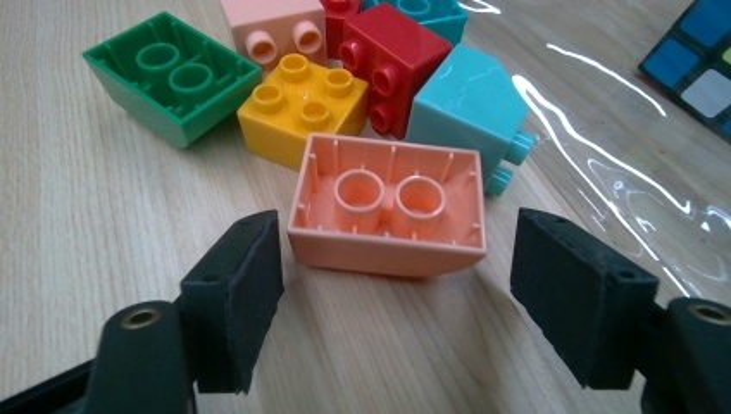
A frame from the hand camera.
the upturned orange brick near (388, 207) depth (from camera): 9.7 cm
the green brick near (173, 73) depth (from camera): 11.6 cm
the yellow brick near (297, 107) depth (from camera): 11.6 cm
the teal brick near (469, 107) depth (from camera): 10.3 cm
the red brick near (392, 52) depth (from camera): 11.3 cm
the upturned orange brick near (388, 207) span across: 4.3 cm
